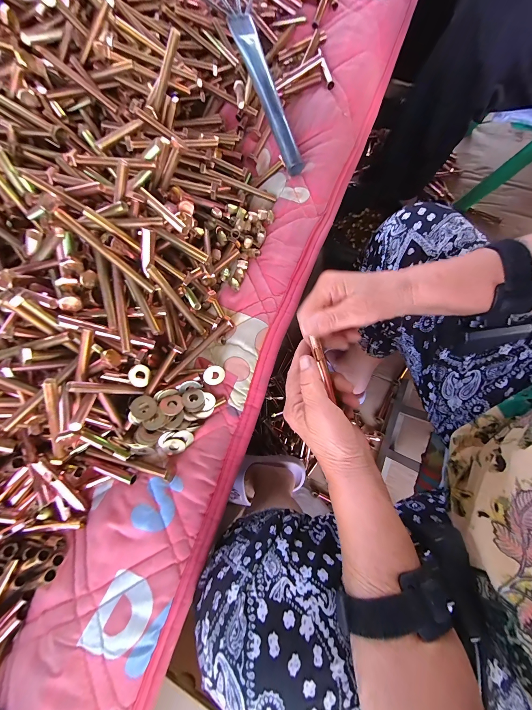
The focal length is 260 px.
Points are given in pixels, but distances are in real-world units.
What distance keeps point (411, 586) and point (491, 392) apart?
24.7 centimetres

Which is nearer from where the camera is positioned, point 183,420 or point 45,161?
point 183,420

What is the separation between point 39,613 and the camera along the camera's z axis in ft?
0.867

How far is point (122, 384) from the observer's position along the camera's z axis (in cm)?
26.8

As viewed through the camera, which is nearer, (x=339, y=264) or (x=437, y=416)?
(x=437, y=416)

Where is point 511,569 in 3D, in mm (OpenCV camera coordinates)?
(188, 164, 197)

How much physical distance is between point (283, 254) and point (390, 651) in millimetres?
367

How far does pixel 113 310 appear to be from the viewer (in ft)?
0.823

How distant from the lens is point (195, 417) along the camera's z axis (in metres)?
0.280

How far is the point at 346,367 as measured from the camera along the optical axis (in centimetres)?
63.4

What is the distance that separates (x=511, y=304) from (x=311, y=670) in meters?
0.335

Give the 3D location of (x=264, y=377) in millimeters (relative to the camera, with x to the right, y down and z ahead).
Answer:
(-2, 27, 307)

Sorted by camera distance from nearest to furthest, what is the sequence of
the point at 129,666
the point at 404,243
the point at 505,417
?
the point at 129,666 → the point at 505,417 → the point at 404,243

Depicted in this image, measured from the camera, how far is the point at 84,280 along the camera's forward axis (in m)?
0.248

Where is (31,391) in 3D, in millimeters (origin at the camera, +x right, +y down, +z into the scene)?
(-224, 35, 245)

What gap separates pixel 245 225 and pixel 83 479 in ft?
1.195

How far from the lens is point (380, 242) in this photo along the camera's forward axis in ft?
1.218

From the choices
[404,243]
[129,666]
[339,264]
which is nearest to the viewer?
[129,666]

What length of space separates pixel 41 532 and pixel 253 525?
0.236 meters

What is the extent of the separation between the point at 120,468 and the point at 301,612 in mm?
219

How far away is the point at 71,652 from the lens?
240 mm

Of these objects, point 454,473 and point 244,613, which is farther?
point 454,473

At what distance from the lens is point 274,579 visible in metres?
0.221
